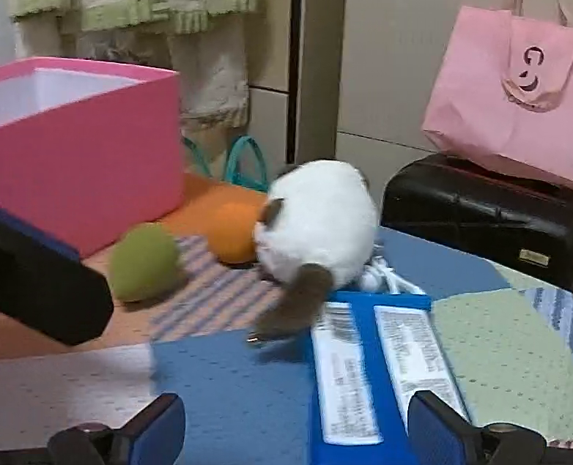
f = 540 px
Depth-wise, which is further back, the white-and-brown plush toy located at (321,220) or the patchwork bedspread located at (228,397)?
white-and-brown plush toy
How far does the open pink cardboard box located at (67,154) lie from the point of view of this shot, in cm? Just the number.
32.0
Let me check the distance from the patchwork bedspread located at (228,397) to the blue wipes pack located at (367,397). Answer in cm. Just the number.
6.6
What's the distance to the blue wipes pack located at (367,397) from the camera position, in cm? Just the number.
22.8
